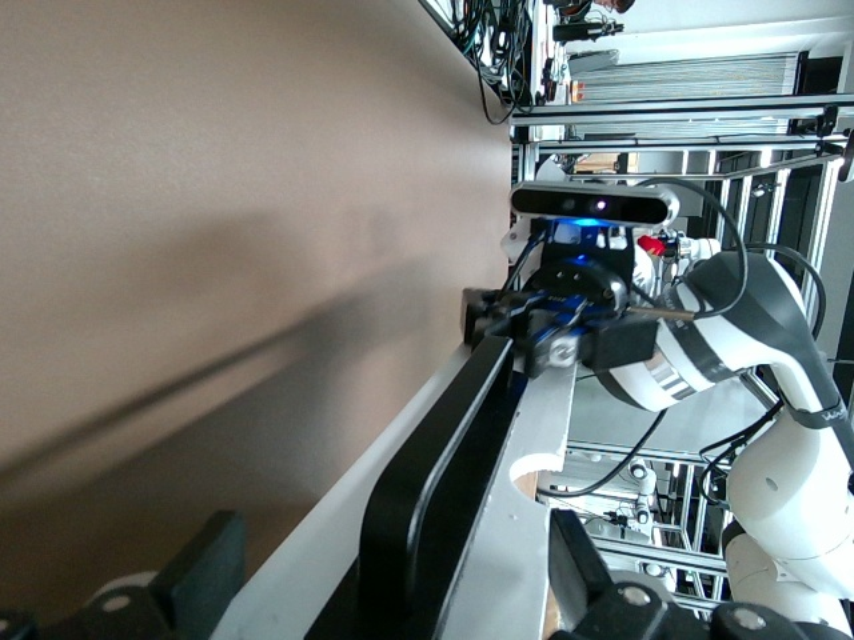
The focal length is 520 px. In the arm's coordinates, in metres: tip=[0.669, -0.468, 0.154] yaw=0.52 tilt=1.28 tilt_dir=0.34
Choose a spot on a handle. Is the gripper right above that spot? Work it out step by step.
Handle: pixel (454, 442)
Where the gripper would land: (398, 521)
Gap right in the picture ≈ 0.006 m
Gap up in the picture ≈ 0.028 m
Picture right, in the arm's axes = (cos(yaw), sin(yaw)) = (cos(0.52), sin(0.52)) = (0.868, 0.497)
Picture up, in the arm's axes = (-sin(yaw), cos(yaw)) = (-0.497, 0.868)
Move = gap right × picture right + gap up × picture up = 0.006 × (0.868, 0.497) + 0.028 × (-0.497, 0.868) = (-0.009, 0.027) m
Goal = tip + move = (0.669, -0.468) + (-0.009, 0.027) = (0.660, -0.441) m
Length of the move = √((-0.009)² + 0.027²) = 0.028 m
Lined up (within 0.02 m)? 0.028 ≥ 0.02, so no
